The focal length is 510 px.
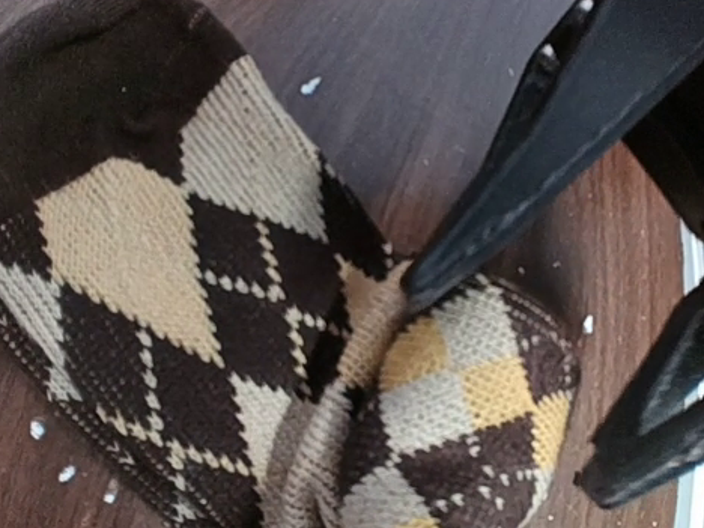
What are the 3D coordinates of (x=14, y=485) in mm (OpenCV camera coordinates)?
(-64, 39, 74)

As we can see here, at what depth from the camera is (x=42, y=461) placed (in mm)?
79

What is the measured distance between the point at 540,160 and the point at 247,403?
67 mm

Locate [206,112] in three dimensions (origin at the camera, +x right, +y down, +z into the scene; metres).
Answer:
(-0.032, -0.033, 0.104)

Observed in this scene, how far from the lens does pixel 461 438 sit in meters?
0.078

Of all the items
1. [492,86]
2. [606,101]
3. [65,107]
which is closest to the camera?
[606,101]

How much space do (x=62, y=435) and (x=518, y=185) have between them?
0.092 metres

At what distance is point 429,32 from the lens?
6.75 inches

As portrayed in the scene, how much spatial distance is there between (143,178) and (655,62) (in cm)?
9.3

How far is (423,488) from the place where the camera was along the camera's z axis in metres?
0.072

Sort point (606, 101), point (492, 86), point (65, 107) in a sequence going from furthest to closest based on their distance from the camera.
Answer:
point (492, 86)
point (65, 107)
point (606, 101)

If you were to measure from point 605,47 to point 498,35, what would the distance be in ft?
0.477

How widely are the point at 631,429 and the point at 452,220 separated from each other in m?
0.059

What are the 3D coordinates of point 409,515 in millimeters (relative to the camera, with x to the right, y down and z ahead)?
(8, 37, 68)

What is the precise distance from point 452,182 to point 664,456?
0.320 ft

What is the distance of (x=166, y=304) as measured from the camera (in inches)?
3.55

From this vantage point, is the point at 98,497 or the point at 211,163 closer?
the point at 98,497

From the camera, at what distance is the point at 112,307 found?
84 millimetres

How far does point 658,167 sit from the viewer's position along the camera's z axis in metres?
0.111

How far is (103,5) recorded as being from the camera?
8.9 cm

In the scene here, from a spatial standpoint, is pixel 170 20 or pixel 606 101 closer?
pixel 606 101

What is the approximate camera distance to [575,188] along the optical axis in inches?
7.01
